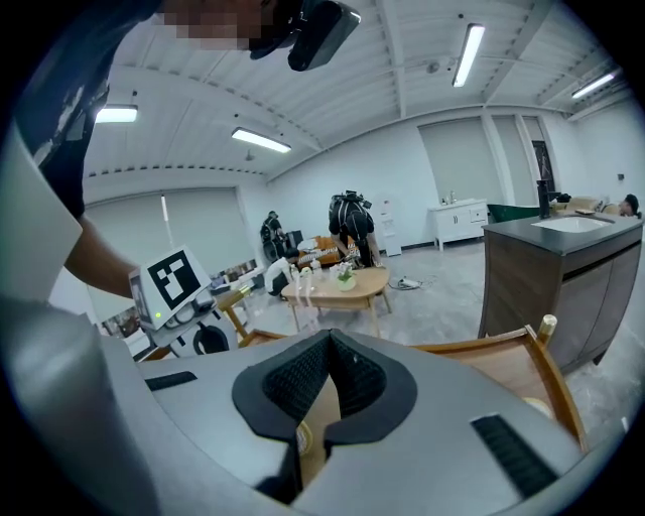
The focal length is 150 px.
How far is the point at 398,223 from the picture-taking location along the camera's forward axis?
3.007 metres

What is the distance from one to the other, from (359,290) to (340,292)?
137 mm

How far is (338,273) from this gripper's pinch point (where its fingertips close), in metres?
0.920

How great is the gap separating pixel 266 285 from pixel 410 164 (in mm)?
3492

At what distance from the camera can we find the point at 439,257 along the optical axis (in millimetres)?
2173

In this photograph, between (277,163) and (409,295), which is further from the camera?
(277,163)

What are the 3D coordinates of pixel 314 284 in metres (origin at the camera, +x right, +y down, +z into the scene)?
(-0.139, 0.242, 1.333)

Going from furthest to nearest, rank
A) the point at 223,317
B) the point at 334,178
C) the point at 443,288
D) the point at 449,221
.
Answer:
the point at 334,178, the point at 449,221, the point at 443,288, the point at 223,317

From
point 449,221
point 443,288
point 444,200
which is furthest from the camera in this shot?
point 444,200

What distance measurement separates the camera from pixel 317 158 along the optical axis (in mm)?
3247

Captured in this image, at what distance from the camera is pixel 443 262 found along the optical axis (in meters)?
1.961

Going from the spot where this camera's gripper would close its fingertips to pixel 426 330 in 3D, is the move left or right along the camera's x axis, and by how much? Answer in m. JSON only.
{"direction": "right", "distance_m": 0.740}

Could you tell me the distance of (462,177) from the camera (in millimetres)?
2252

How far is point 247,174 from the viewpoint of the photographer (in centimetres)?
336.9

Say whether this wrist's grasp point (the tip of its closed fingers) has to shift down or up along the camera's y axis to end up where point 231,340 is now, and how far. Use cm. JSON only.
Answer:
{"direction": "down", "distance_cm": 7.1}

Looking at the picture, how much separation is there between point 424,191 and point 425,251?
1.186 meters

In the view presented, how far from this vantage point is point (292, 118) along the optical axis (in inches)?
78.08

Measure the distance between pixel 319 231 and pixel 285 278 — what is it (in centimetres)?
185.4

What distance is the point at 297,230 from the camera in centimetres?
405.8

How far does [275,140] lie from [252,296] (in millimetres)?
2917

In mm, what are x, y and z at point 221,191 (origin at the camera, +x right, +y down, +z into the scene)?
(-2563, -1537, 2961)

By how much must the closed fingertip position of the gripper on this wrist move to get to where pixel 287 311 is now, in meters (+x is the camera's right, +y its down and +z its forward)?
(-0.567, 0.677, 1.827)

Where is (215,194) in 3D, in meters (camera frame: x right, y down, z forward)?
(-2.631, -1.449, 2.839)

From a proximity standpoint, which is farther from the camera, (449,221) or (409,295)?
(449,221)

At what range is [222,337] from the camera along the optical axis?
17.9cm

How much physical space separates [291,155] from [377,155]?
2.042 m

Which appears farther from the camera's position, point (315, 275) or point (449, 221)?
point (449, 221)
